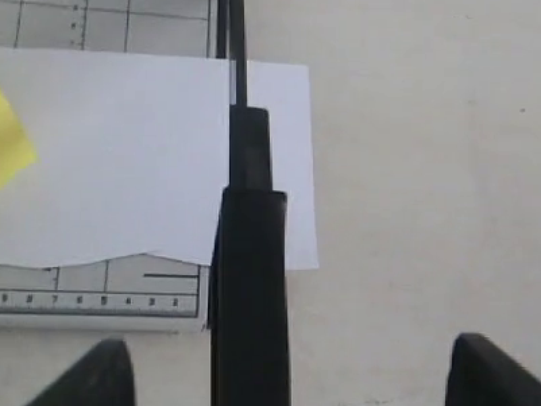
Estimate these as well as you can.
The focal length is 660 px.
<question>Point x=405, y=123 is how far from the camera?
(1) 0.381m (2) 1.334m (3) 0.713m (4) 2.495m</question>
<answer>1</answer>
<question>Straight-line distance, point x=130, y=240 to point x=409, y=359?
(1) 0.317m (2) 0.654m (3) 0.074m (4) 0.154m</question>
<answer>4</answer>
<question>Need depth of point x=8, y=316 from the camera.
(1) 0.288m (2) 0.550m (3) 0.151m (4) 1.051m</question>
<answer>1</answer>
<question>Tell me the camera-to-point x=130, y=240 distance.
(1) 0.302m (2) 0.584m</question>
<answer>1</answer>
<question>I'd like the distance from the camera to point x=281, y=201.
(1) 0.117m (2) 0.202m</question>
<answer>2</answer>
